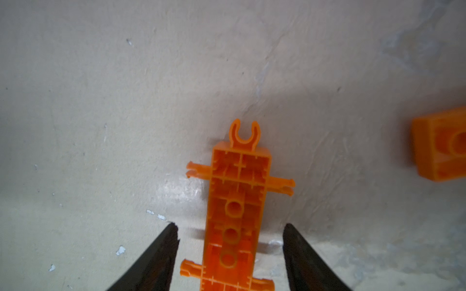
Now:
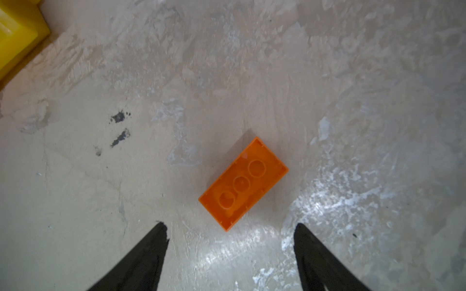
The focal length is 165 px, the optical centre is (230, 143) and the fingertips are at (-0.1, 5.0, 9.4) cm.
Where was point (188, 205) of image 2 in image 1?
[367, 123]
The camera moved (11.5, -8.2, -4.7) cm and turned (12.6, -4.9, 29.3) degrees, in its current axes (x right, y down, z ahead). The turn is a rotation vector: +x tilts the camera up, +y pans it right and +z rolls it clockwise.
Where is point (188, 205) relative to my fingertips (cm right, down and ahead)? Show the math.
Match in image 1: (367, 123)
Lens distortion: small
With the camera's turn undone = (367, 123) rotated by (-12.6, 4.9, -29.3) degrees = (365, 88)
Disparity in x = 365 - 188 = 177 px
Pixels from centre = 365 - 230 = 135 px
Depth = (focal length × move right - pixels from centre × move ahead) / disparity = (165 × 11.5 - 135 × (-4.7)) / 177 = (1897.5 - (-634.5)) / 177 = 2532 / 177 = 14.3 cm
Right of the camera ≈ -3.6 cm
Down from the camera ≈ 5.1 cm
From the fingertips = (right, down, depth) - fingertips = (-3.6, 5.1, 14.3) - (-0.1, 5.0, 9.4) = (-3.5, 0.1, 4.9) cm
Between the fingers? no
